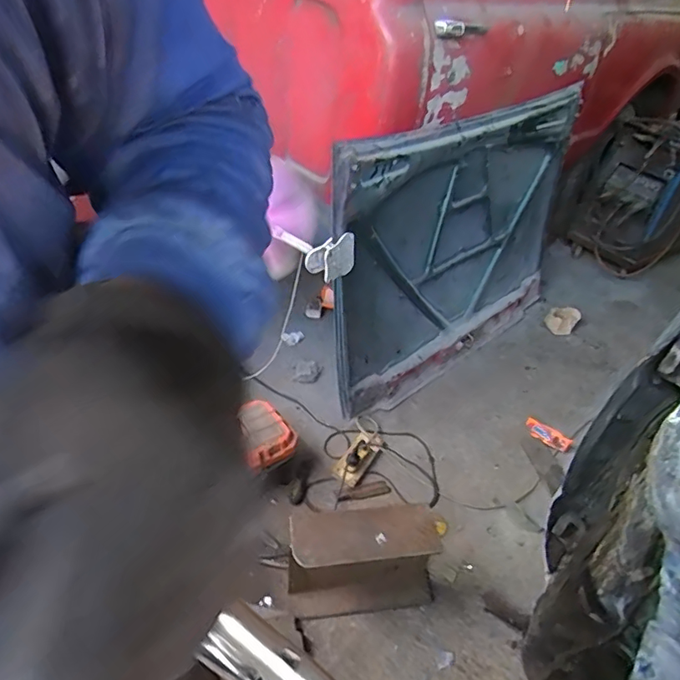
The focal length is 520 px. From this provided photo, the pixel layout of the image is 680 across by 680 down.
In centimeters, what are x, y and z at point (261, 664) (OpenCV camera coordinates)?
(-3.8, 15.5, 25.0)

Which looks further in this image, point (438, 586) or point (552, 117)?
point (552, 117)

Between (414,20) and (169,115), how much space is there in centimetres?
118.2

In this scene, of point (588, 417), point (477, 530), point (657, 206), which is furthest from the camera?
point (657, 206)

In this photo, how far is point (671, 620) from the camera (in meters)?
0.324

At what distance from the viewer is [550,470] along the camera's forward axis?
1.656 m

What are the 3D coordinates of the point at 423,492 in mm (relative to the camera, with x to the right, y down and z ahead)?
(250, 459, 1571)

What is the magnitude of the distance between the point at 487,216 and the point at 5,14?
72.02 inches

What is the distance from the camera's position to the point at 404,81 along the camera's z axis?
4.359 ft

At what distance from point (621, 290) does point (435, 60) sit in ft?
5.809

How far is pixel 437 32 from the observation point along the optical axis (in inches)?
51.24

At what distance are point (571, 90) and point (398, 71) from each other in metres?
0.853

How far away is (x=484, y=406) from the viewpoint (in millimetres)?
1988

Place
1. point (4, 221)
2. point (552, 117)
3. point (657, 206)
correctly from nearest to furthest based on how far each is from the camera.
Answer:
point (4, 221) → point (552, 117) → point (657, 206)

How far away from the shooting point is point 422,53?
128.4cm

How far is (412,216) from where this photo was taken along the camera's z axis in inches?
61.73

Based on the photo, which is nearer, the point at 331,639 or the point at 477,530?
the point at 331,639

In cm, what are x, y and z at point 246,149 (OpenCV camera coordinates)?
(-5.4, -11.1, 30.4)

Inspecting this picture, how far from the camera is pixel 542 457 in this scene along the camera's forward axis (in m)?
1.718

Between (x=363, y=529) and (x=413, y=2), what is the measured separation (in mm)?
1214

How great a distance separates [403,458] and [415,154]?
90.9cm

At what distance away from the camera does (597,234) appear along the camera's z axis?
248.6 cm

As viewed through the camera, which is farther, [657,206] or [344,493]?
[657,206]
